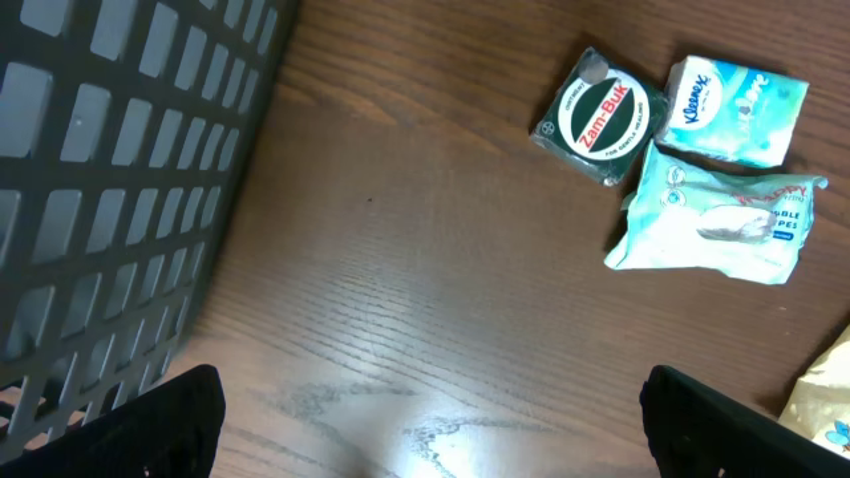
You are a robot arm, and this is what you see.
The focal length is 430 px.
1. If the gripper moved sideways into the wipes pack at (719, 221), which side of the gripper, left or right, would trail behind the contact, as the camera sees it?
left
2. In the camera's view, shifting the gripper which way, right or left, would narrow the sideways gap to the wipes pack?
right
